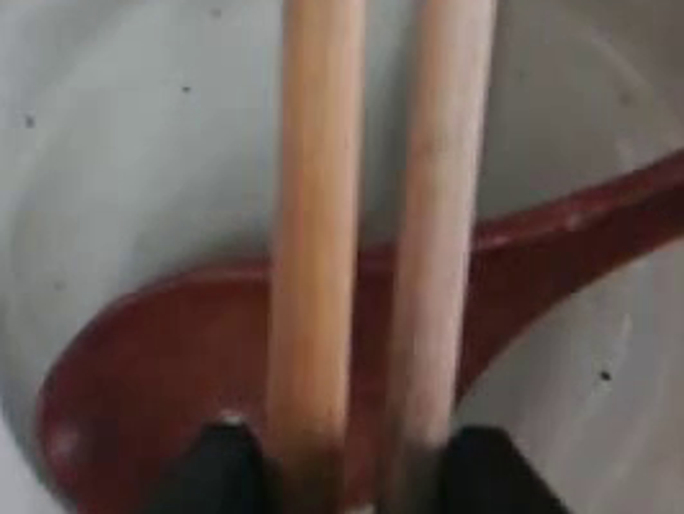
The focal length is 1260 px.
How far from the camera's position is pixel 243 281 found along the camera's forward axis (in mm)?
144

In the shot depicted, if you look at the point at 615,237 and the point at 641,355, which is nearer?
the point at 615,237

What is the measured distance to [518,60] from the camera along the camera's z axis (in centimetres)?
15.6

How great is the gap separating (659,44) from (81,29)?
0.068 m

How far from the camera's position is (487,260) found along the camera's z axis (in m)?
0.136

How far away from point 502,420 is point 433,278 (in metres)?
0.051

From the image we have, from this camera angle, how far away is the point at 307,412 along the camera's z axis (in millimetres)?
115

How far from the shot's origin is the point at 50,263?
161 mm

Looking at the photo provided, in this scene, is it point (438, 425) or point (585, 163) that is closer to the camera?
point (438, 425)

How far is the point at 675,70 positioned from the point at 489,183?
27 mm

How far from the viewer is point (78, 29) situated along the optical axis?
14.8cm

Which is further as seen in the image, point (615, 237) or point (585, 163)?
point (585, 163)

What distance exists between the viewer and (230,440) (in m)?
0.112

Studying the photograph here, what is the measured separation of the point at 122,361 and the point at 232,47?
0.041m

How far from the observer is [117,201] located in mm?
161

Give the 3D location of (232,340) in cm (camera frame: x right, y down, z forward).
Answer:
(-1.3, 1.0, 14.6)

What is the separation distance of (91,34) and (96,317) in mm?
34

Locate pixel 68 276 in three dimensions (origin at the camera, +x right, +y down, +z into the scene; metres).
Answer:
(-0.035, 0.002, 0.163)

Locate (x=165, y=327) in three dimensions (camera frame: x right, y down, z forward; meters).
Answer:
(-0.020, 0.008, 0.147)

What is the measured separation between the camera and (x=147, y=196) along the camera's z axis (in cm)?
16.1
